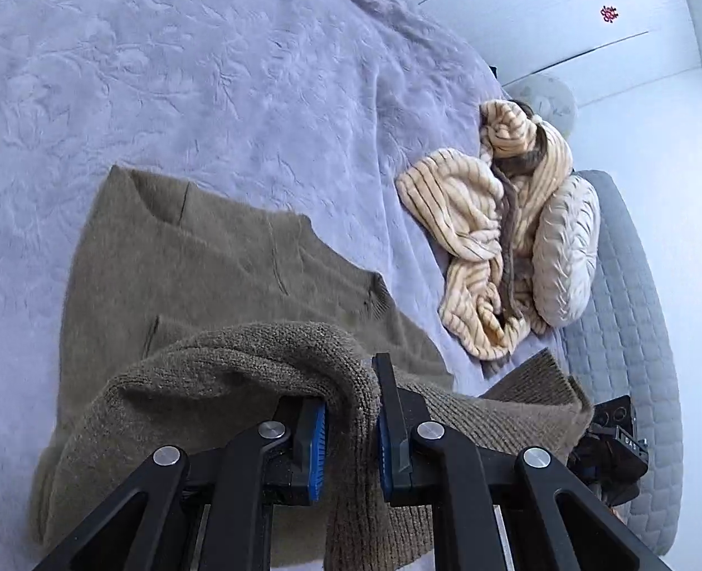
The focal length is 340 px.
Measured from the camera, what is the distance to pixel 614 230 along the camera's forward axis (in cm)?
105.1

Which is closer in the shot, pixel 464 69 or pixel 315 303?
pixel 315 303

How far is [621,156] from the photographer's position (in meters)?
1.461

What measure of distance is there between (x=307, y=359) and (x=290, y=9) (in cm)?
52.8

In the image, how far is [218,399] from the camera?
0.109m

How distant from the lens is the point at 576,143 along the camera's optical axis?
168.5 centimetres

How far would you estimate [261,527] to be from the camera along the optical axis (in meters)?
0.050

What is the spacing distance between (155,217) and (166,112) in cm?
9.6

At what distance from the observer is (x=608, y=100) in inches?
61.34

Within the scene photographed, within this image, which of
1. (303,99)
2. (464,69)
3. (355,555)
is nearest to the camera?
(355,555)

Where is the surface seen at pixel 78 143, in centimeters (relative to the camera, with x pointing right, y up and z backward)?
(-18.6, 9.4, -16.4)

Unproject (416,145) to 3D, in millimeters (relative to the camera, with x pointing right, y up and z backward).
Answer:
(106, 227, -519)

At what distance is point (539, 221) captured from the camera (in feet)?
2.213

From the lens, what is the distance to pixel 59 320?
145mm

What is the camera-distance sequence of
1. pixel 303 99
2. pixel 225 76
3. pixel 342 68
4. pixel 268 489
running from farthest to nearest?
pixel 342 68 > pixel 303 99 > pixel 225 76 > pixel 268 489

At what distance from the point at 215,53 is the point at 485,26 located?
2051mm

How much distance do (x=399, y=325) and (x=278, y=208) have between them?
0.202 m

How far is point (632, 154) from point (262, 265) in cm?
220.2

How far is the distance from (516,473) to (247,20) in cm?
47.6

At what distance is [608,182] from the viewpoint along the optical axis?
46.54 inches

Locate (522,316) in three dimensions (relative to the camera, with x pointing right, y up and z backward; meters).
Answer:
(0.372, -0.069, -0.679)

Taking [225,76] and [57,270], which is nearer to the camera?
[57,270]
